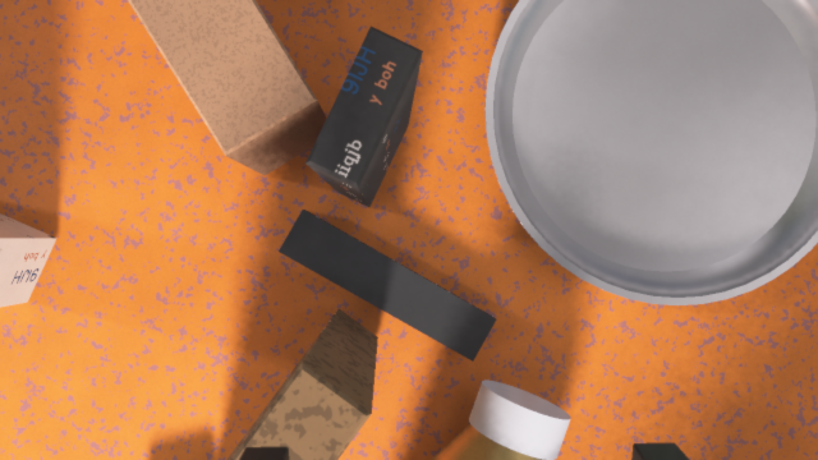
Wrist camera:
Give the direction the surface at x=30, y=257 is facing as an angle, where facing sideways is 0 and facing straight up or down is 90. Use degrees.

0 degrees

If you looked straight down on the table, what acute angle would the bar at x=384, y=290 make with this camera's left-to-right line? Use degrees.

30 degrees

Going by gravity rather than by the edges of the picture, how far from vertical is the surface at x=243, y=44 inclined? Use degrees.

90 degrees

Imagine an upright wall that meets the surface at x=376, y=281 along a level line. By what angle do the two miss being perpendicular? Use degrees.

0 degrees

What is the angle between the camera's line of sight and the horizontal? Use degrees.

88 degrees

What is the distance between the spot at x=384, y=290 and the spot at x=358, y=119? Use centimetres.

9.1 centimeters

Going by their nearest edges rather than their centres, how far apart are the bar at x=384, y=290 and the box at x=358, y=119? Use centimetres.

1.1 centimeters

